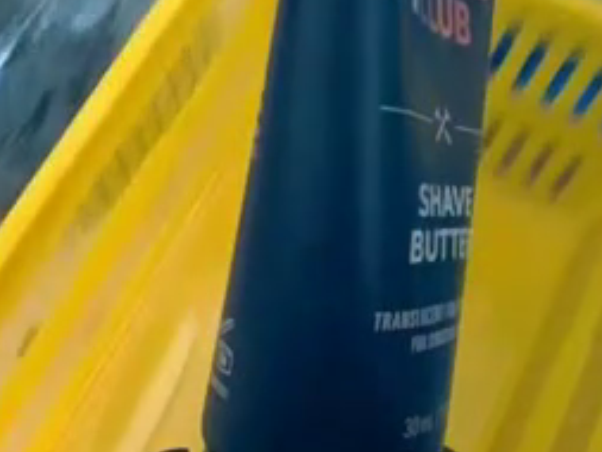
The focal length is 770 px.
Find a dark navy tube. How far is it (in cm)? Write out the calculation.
Pixel: (339, 315)
Endpoints: (236, 246), (462, 278)
Size in the image = √((462 − 236)² + (278 − 246)²) = 228 px
Real size ≈ 2.4 cm
Depth = focal length × real size / size in the image = 770 × 2.4 / 228 = 8.1 cm
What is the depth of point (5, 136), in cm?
19.1
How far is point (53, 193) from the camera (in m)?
0.14
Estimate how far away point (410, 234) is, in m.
0.08
